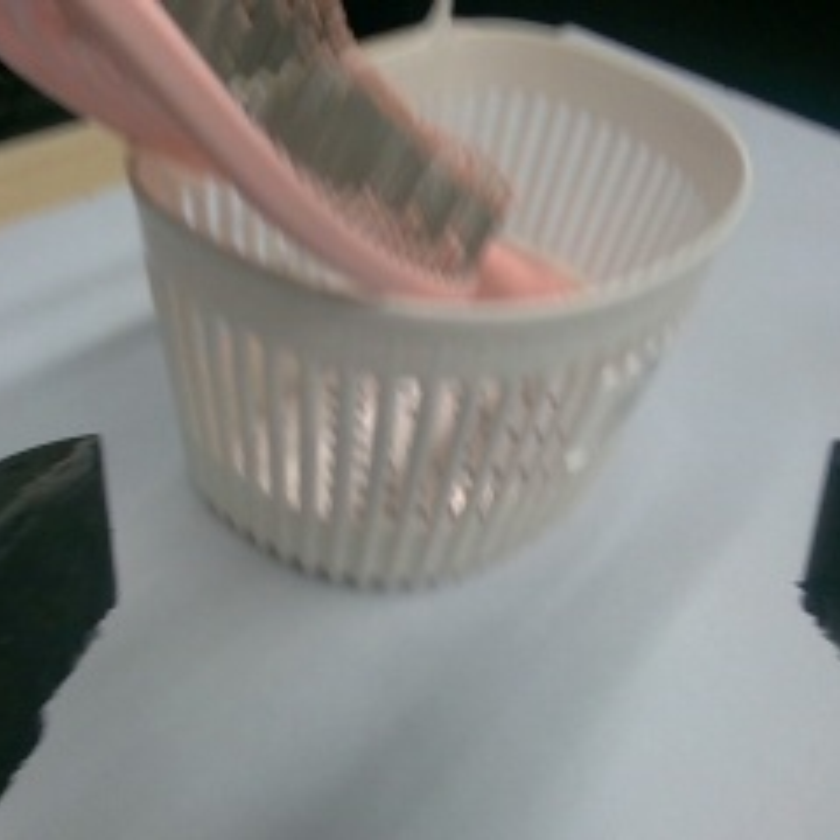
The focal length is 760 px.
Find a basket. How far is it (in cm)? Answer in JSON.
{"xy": [435, 435], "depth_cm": 16.2}
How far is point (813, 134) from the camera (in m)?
0.469
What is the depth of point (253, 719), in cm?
18.2
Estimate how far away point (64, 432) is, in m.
0.235
